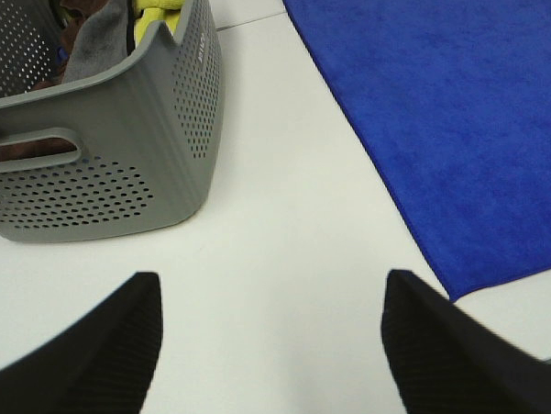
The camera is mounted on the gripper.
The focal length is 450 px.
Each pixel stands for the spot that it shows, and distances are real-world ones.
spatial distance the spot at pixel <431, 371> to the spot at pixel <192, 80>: 38.9 centimeters
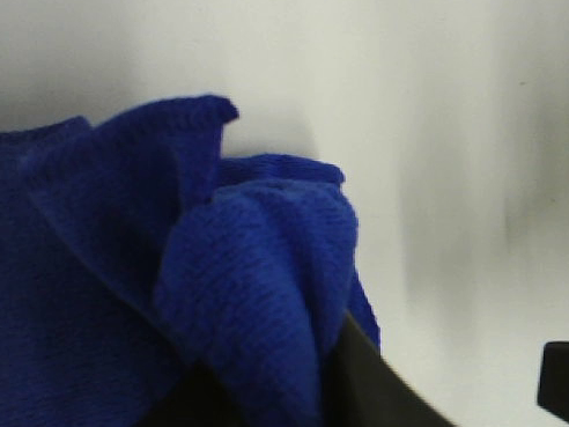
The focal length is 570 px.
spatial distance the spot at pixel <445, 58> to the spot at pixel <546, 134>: 8.5 centimeters
